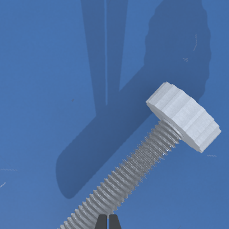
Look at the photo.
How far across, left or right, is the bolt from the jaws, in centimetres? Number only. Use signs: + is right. 1.9
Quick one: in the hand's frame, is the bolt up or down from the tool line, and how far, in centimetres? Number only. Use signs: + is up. 2.6
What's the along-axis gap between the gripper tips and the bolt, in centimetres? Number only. 1.1
